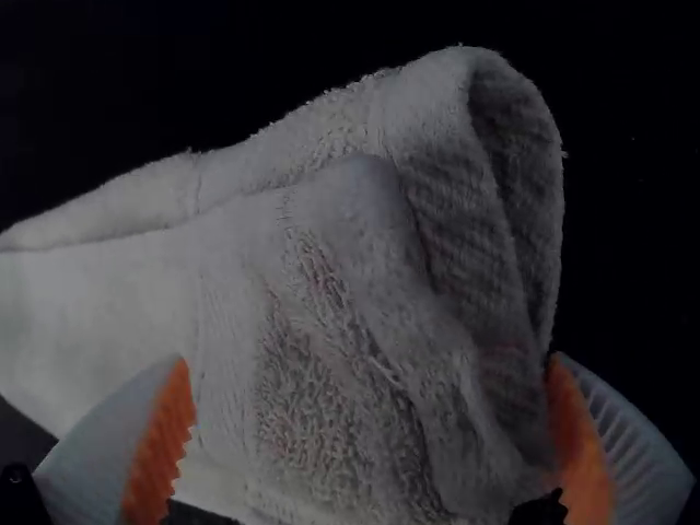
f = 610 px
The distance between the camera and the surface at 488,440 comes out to 5 in.
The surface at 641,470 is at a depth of 4 in.
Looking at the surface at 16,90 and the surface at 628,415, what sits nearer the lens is the surface at 628,415.
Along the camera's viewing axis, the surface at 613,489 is 4 in out.
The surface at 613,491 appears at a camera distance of 4 in.
